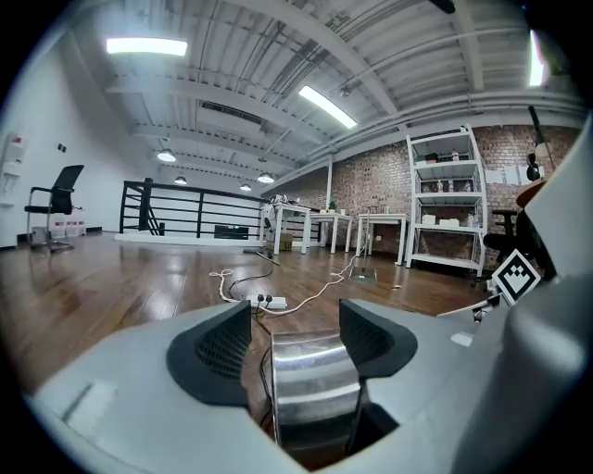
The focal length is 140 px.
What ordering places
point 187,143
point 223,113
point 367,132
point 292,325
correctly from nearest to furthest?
point 292,325, point 223,113, point 367,132, point 187,143

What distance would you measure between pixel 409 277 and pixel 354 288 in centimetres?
79.0

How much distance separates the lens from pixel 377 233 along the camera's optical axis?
2.563 meters

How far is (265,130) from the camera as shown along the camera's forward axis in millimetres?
3097

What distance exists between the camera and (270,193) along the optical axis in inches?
258.85

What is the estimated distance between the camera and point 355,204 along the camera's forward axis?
3.020 meters

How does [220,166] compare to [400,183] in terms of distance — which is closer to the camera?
[400,183]

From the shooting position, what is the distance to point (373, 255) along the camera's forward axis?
241.6 cm

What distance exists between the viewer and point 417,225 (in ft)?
4.966

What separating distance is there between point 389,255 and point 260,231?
2.494 m

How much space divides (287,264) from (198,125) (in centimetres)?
411.5

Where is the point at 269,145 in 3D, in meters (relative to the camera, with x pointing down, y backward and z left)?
(-2.722, -3.880, 0.825)

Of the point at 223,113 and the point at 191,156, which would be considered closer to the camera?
the point at 223,113

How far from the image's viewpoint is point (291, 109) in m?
2.412

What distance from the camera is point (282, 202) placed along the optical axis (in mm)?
1976

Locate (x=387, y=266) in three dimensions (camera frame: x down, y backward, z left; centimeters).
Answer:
(44.6, -165.0, -123.6)

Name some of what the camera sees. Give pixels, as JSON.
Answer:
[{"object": "steel wastebasket", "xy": [310, 390]}]

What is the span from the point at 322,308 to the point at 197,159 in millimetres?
6279
